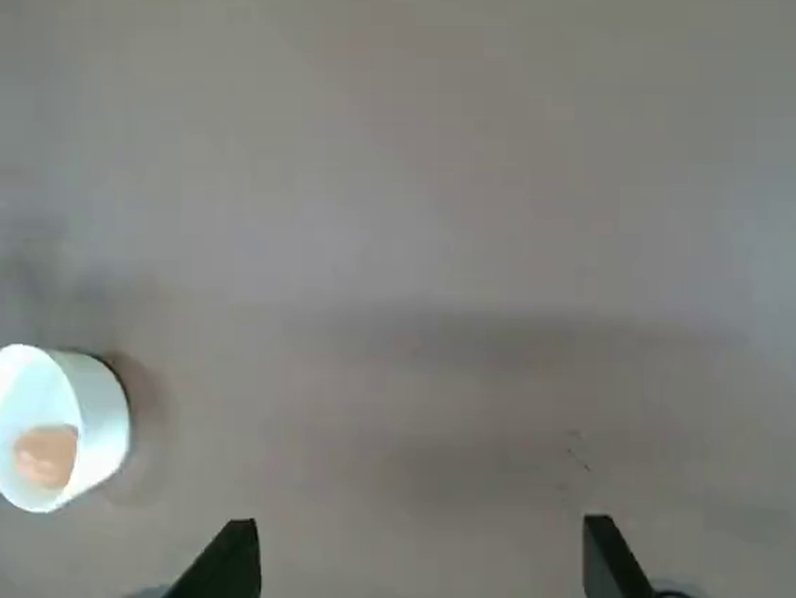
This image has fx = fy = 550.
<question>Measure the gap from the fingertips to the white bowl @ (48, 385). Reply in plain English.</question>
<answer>From the end effector fingertips to the white bowl @ (48, 385) it is 0.400 m.</answer>
